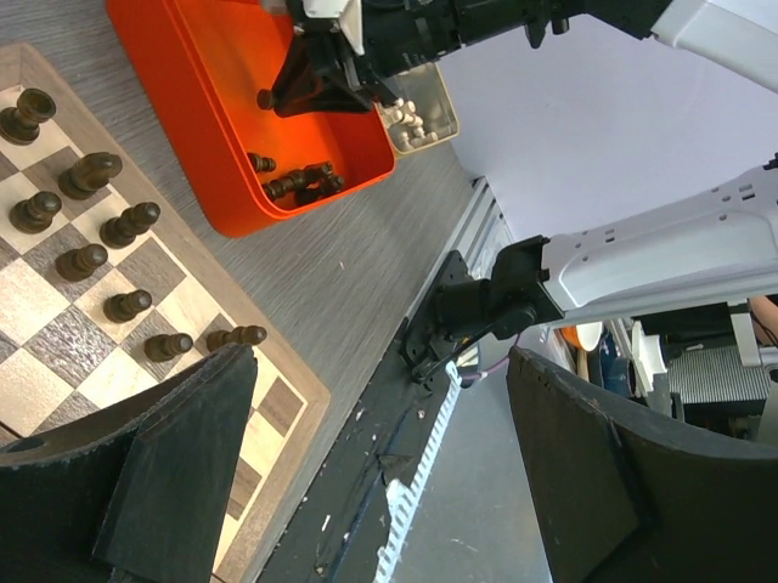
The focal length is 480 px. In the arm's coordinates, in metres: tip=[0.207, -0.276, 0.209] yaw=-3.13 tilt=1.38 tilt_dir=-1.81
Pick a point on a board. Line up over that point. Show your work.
Board: pixel (71, 363)
Going straight down, the gripper lands at: (105, 409)
Offset right in the picture ≈ -0.031 m
Offset up in the picture ≈ 0.016 m
Picture right, in the arm's axes = (cos(yaw), sin(yaw)) = (cos(-3.13), sin(-3.13)) = (-1.000, -0.012)
Picture up, in the arm's axes = (-sin(yaw), cos(yaw)) = (0.012, -1.000)
Move = offset right × picture right + offset up × picture up = -0.031 × (-1.000, -0.012) + 0.016 × (0.012, -1.000) = (0.031, -0.016) m
Goal = tip + move = (0.207, -0.276) + (0.031, -0.016) = (0.238, -0.292) m
Distance to move = √(0.031² + (-0.016)²) = 0.035 m
Lined up to begin with (within 0.02 m)? 0.035 ≥ 0.02, so no
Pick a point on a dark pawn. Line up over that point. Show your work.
Dark pawn: pixel (30, 215)
Going straight down, the gripper lands at: (105, 409)
Offset right in the picture ≈ -0.066 m
Offset up in the picture ≈ 0.078 m
Picture right, in the arm's axes = (cos(yaw), sin(yaw)) = (cos(-3.13), sin(-3.13)) = (-1.000, -0.012)
Picture up, in the arm's axes = (-sin(yaw), cos(yaw)) = (0.012, -1.000)
Move = offset right × picture right + offset up × picture up = -0.066 × (-1.000, -0.012) + 0.078 × (0.012, -1.000) = (0.067, -0.077) m
Goal = tip + move = (0.207, -0.276) + (0.067, -0.077) = (0.274, -0.353) m
Distance to move = √(0.067² + (-0.077)²) = 0.102 m
Lined up to begin with (within 0.02 m)? 0.102 ≥ 0.02, so no
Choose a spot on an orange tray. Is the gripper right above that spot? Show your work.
Orange tray: pixel (214, 54)
Going straight down, the gripper lands at: (105, 409)
Offset right in the picture ≈ 0.020 m
Offset up in the picture ≈ 0.276 m
Picture right, in the arm's axes = (cos(yaw), sin(yaw)) = (cos(-3.13), sin(-3.13)) = (-1.000, -0.012)
Picture up, in the arm's axes = (-sin(yaw), cos(yaw)) = (0.012, -1.000)
Move = offset right × picture right + offset up × picture up = 0.020 × (-1.000, -0.012) + 0.276 × (0.012, -1.000) = (-0.017, -0.276) m
Goal = tip + move = (0.207, -0.276) + (-0.017, -0.276) = (0.190, -0.552) m
Distance to move = √((-0.017)² + (-0.276)²) = 0.277 m
Lined up (within 0.02 m)? 0.277 ≥ 0.02, so no
